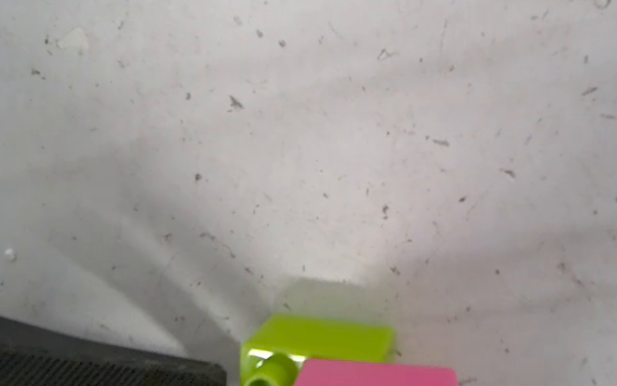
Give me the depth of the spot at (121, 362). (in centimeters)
It's roughly 12.6 centimeters from the lens.

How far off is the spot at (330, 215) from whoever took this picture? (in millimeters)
126 millimeters.

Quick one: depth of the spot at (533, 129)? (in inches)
About 4.3 inches from the camera.

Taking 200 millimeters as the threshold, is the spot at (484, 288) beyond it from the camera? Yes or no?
No.

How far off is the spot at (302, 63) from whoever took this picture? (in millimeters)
Around 124 millimeters.

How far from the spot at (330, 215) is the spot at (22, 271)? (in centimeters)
9.1 centimeters or so.

